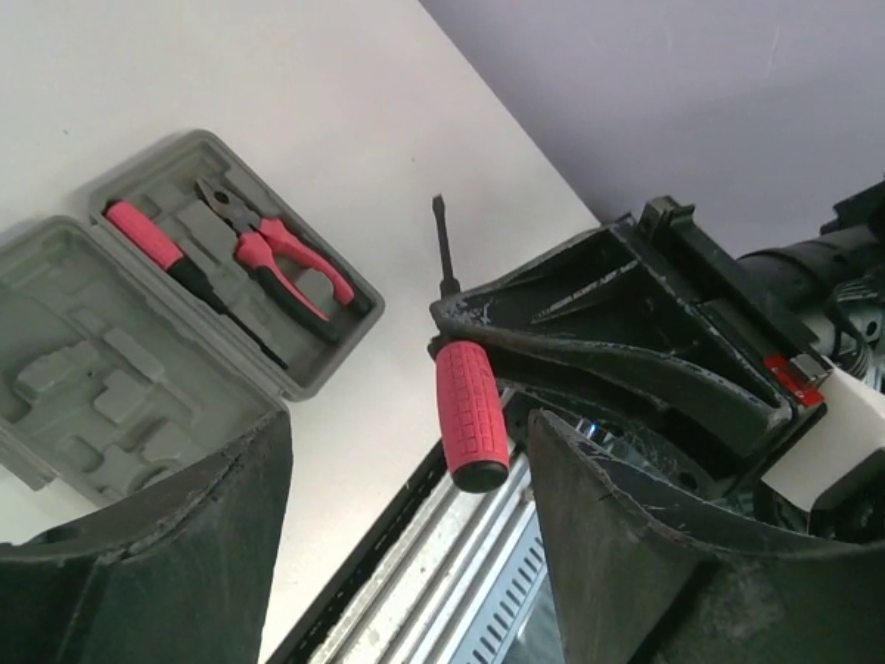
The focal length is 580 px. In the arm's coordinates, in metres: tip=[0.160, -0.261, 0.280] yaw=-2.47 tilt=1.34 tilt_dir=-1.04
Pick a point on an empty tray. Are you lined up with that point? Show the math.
Empty tray: at (30, 317)
Going straight down, the gripper lands at: (191, 538)
Offset right in the picture ≈ -0.115 m
Offset up in the picture ≈ 0.122 m
Picture right, in the arm's axes = (cos(yaw), sin(yaw)) = (cos(-2.47), sin(-2.47)) = (-0.783, -0.622)
Picture up, in the arm's axes = (-sin(yaw), cos(yaw)) = (0.622, -0.783)
Move = offset right * picture right + offset up * picture up = -0.115 * (-0.783, -0.622) + 0.122 * (0.622, -0.783) = (0.166, -0.024) m
New position = tip + move = (0.160, -0.261) + (0.166, -0.024) = (0.326, -0.285) m
Length of the move = sqrt(0.166^2 + (-0.024)^2) = 0.168 m
Lined up (within 0.02 m)? 0.168 >= 0.02, so no
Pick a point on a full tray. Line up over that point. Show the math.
Full tray: at (162, 176)
Going straight down, the gripper lands at: (191, 538)
Offset right in the picture ≈ -0.060 m
Offset up in the picture ≈ 0.252 m
Picture right, in the arm's axes = (cos(yaw), sin(yaw)) = (cos(-2.47), sin(-2.47)) = (-0.783, -0.622)
Picture up, in the arm's axes = (-sin(yaw), cos(yaw)) = (0.622, -0.783)
Move = offset right * picture right + offset up * picture up = -0.060 * (-0.783, -0.622) + 0.252 * (0.622, -0.783) = (0.204, -0.160) m
New position = tip + move = (0.160, -0.261) + (0.204, -0.160) = (0.364, -0.421) m
Length of the move = sqrt(0.204^2 + (-0.160)^2) = 0.259 m
Lined up already (within 0.02 m)? 0.259 >= 0.02, so no
